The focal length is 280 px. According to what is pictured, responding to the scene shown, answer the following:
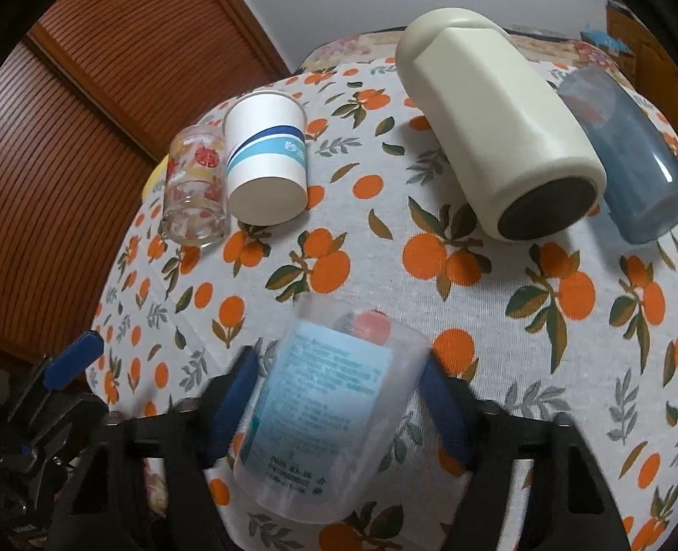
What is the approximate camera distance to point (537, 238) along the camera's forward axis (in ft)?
0.400

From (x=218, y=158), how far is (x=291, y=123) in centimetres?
8.0

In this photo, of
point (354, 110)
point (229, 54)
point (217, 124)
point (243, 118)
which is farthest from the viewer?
point (229, 54)

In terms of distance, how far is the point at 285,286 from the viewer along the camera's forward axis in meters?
0.167

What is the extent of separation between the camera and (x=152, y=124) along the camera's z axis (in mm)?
597

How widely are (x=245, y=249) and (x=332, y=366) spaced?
0.454ft

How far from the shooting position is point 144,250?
0.262 m

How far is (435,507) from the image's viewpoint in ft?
0.291

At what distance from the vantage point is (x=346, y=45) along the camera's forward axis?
882 mm

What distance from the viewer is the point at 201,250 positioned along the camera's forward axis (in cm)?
21.4

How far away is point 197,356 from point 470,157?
200mm

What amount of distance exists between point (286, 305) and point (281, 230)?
0.057 metres

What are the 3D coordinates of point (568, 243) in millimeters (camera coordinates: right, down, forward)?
(128, -18, 113)

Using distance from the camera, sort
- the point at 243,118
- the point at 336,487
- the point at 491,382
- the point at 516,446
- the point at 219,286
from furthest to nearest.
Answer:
1. the point at 219,286
2. the point at 243,118
3. the point at 491,382
4. the point at 336,487
5. the point at 516,446

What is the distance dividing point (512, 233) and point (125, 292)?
356 millimetres

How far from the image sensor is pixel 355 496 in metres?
0.077

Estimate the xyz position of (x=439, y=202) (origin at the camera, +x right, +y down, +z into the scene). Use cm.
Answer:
(5.9, -4.4, 15.3)

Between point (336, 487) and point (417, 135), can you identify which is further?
point (417, 135)

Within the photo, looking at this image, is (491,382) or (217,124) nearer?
(491,382)

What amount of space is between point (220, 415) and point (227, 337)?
10.1 centimetres

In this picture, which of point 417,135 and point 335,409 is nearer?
point 335,409

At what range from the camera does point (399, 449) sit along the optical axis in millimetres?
108

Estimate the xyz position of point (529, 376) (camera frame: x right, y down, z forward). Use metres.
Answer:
(0.088, 0.046, 0.099)
